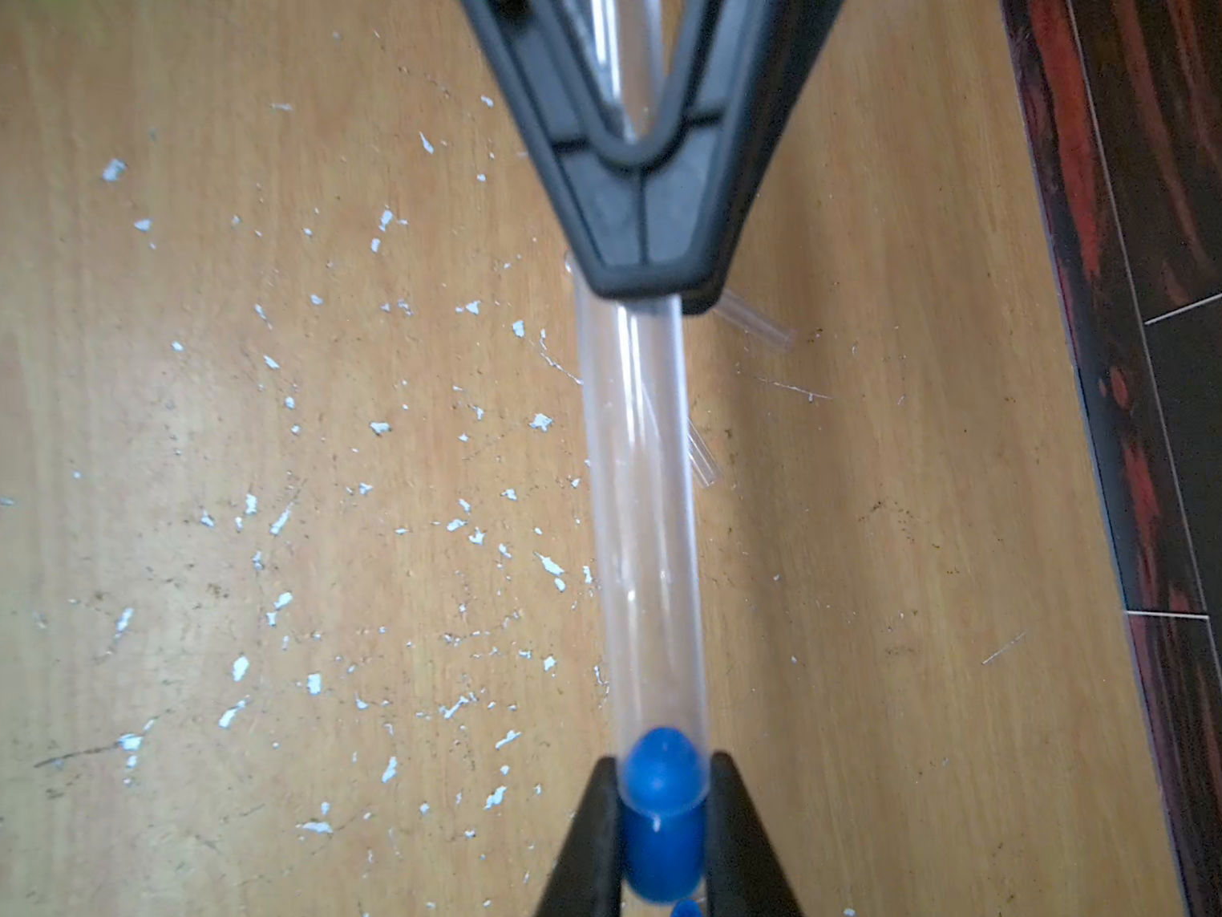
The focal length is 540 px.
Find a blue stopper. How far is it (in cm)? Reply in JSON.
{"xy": [665, 780], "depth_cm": 7.9}
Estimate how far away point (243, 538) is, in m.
0.241
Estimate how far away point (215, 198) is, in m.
0.257
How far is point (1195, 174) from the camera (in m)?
0.400
